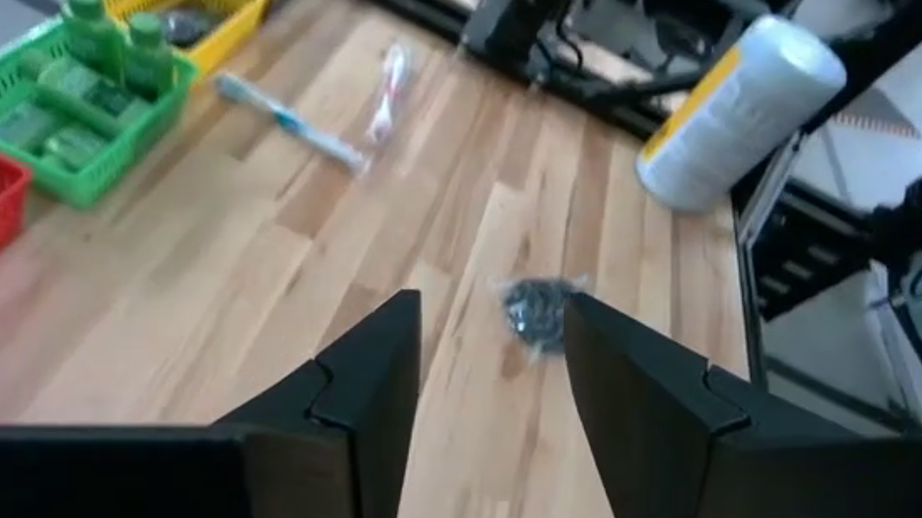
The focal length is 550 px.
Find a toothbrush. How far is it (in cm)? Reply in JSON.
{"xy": [238, 89], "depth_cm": 52.7}
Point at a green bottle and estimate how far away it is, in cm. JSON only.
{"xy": [93, 34], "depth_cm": 41.9}
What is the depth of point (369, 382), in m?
0.068
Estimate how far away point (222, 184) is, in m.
0.469
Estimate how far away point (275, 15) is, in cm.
62.9
